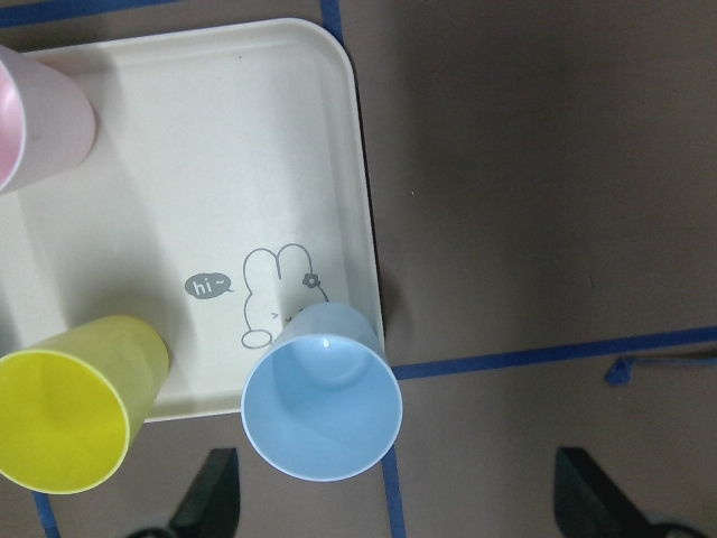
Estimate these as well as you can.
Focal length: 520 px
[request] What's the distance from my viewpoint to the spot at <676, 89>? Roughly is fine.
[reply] Approx. 29 cm.
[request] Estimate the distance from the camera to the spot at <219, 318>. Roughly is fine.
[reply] Approx. 32 cm.
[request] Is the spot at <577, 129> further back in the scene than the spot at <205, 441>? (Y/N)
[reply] N.
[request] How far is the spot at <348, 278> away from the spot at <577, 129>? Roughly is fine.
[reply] Approx. 16 cm.
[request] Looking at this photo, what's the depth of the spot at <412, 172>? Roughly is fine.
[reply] Approx. 30 cm.
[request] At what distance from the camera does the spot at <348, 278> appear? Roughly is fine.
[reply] Approx. 32 cm.
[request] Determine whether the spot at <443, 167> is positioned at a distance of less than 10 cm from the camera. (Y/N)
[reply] N.
